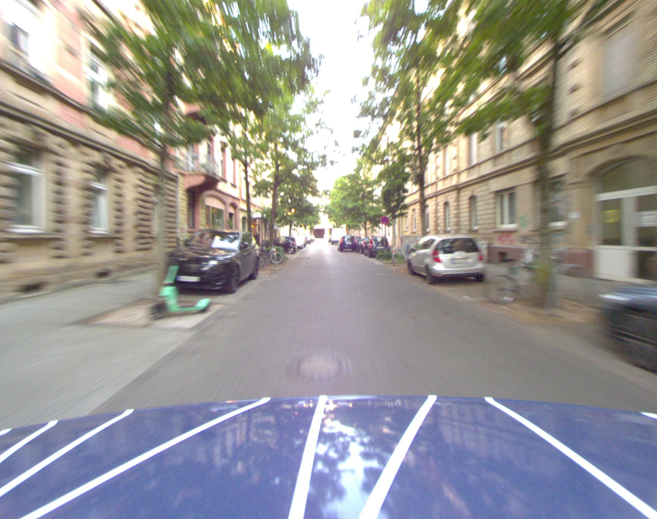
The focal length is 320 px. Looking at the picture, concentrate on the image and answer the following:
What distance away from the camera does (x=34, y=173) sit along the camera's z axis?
24.7ft

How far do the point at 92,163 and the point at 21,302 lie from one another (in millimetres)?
4129

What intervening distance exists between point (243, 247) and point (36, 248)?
4931 millimetres

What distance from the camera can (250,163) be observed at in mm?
13888

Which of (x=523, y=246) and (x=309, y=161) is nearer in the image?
(x=523, y=246)

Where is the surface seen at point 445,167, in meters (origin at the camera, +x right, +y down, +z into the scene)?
(7.69, -6.09, 20.91)

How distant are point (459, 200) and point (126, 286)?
17.2 m

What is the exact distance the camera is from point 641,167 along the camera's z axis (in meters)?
9.80

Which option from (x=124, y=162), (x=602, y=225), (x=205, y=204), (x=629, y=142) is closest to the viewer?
(x=629, y=142)

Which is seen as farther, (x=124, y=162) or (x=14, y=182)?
(x=124, y=162)

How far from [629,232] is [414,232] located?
20.2 metres

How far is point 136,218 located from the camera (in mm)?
11366

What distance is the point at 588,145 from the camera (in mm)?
9384

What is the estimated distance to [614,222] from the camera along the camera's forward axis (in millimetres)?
9359

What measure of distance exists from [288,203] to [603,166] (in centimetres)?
2452

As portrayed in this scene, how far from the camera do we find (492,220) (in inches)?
611

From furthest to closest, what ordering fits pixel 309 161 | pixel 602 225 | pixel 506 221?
pixel 309 161, pixel 506 221, pixel 602 225

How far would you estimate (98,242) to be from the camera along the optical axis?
952 centimetres

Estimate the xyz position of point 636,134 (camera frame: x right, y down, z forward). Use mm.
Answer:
(7765, -3169, 8040)

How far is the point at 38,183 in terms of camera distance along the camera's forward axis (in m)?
7.55

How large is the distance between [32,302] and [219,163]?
51.1 feet

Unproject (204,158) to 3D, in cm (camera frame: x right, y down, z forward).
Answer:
(-611, -499, 1550)

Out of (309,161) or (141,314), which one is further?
(309,161)
